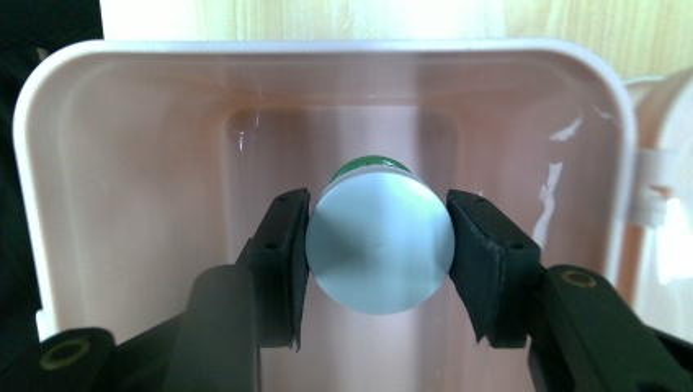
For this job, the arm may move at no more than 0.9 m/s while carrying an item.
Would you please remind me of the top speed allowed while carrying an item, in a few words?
0.9 m/s

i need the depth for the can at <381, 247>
About 0.090 m.

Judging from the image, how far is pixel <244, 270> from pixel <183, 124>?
About 0.128 m.

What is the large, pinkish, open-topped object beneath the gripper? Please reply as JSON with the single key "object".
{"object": "plastic bin"}

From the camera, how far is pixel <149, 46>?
About 0.088 m.

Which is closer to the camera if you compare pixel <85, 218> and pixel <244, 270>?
Pixel <244, 270>.

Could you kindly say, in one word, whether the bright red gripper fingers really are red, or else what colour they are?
Black

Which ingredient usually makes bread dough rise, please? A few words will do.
Usually yeast

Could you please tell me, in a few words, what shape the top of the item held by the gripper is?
Round, like a disc

